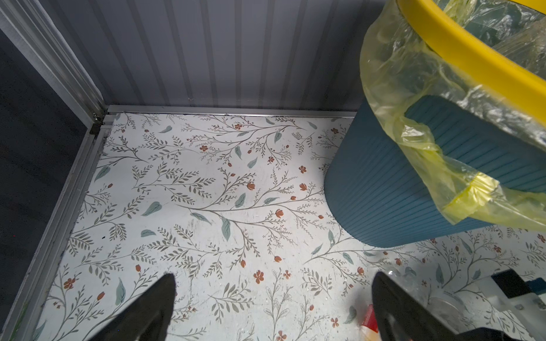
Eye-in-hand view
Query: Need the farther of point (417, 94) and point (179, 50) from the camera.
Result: Point (179, 50).
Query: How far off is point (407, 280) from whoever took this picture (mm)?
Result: 342 mm.
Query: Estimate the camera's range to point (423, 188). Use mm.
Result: 202 mm.
